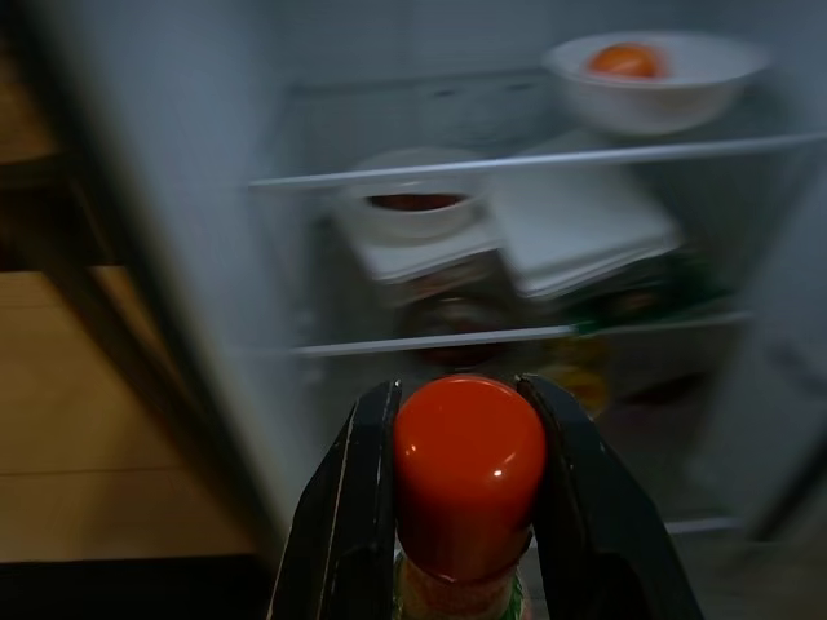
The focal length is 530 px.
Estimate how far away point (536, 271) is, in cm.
50.9
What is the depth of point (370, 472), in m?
0.074
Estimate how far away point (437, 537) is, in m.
0.081
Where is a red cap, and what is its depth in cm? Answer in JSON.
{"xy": [469, 438], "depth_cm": 7.9}
